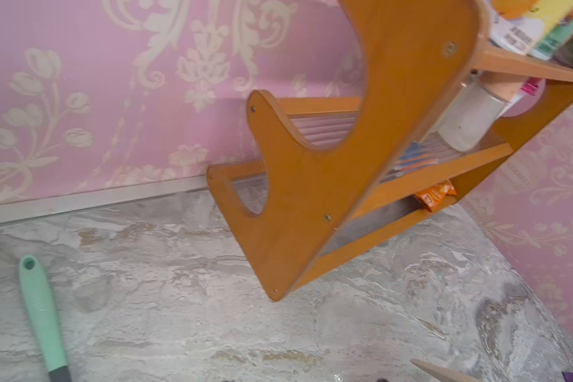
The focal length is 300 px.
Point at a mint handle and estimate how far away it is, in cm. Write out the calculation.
Pixel: (37, 292)
Opposite edges: (27, 255), (56, 368)
Size in pixels = sqrt((56 - 27)**2 + (368 - 255)**2) = 117 px
True size ~ 10.5 cm
Distance = focal length * true size / size in pixels = 300 * 10.5 / 117 = 26.9 cm
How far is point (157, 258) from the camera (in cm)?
32.7
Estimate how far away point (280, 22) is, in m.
0.313
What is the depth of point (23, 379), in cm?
23.1
